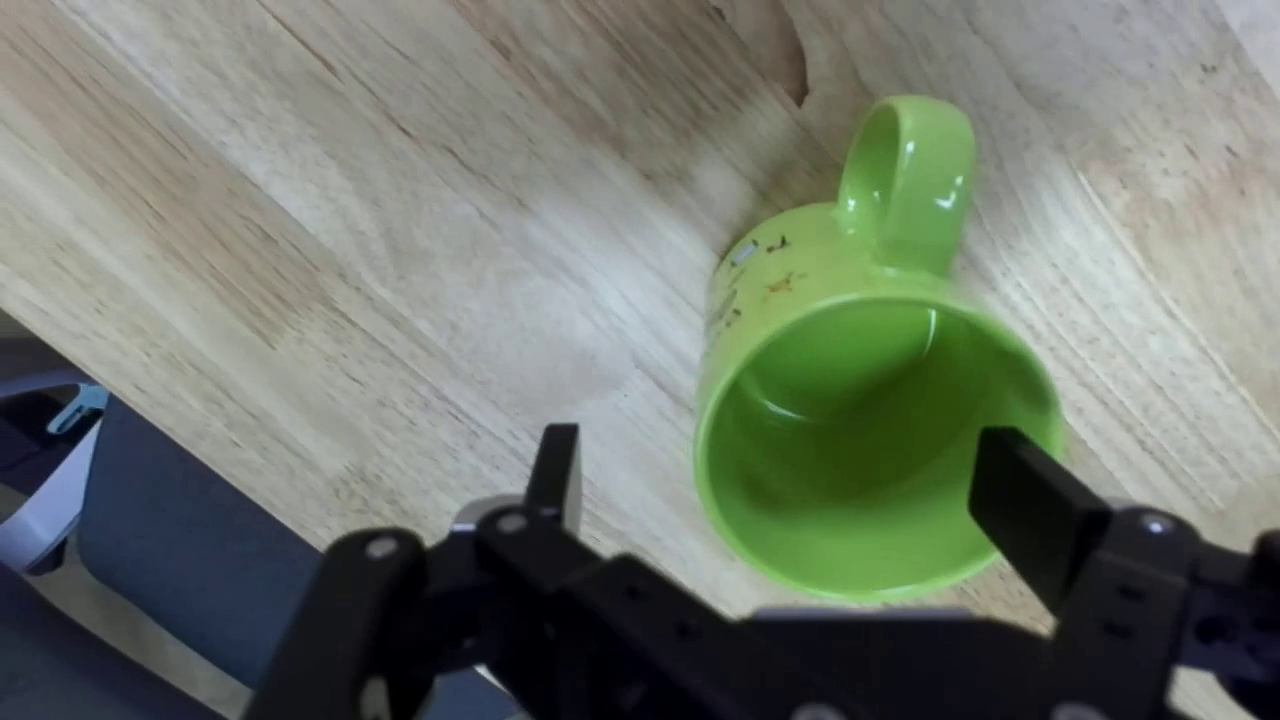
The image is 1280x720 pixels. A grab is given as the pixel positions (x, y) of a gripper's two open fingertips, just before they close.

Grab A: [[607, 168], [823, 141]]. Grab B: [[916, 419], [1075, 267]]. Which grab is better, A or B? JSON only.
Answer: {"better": "B", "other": "misses"}

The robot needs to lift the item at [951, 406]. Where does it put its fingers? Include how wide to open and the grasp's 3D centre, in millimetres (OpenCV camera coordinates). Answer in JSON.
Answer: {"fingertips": [[685, 343], [1040, 351]], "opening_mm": 90, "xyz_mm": [56, -4, 190]}

